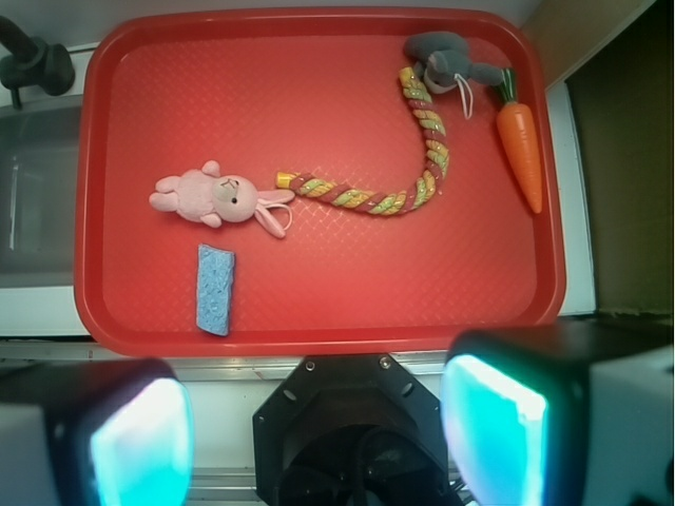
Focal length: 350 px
the blue sponge real-world length: 69 mm
object width the blue sponge: 29 mm
measured distance the pink bunny at x=216, y=196 to the blue sponge at x=216, y=288: 75 mm
